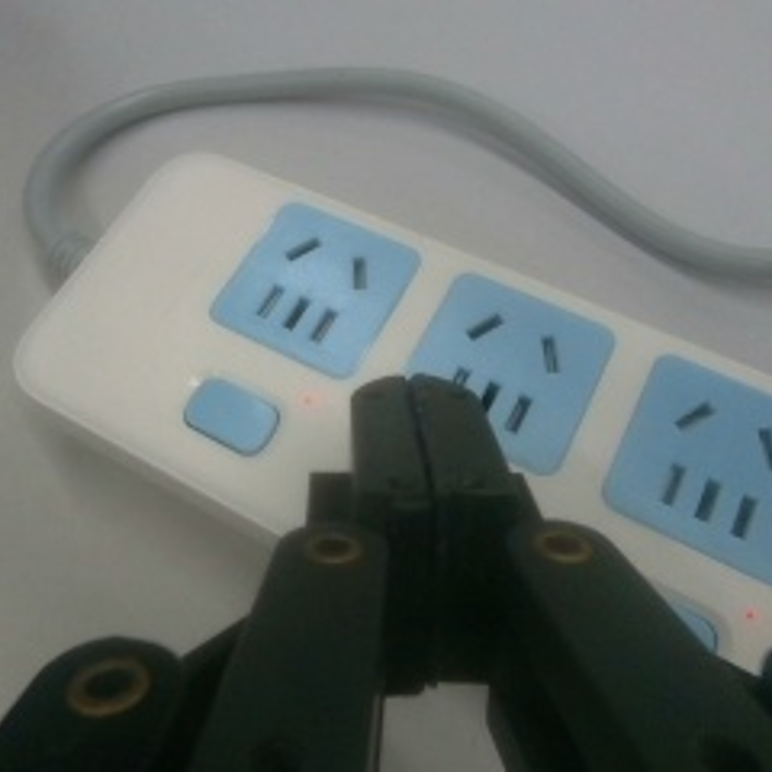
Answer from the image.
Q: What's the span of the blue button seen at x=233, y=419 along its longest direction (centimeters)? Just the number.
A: 1.7
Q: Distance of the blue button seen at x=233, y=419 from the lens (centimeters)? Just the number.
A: 13.4
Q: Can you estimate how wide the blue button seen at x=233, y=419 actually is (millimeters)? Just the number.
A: 11
